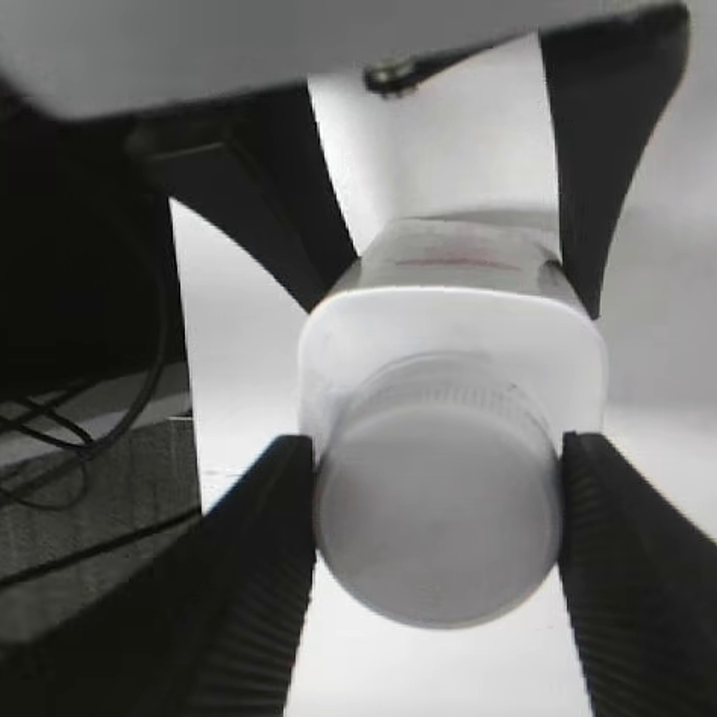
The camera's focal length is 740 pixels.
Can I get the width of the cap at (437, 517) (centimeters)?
3.5 cm

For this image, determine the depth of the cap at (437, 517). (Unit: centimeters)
11.0 cm

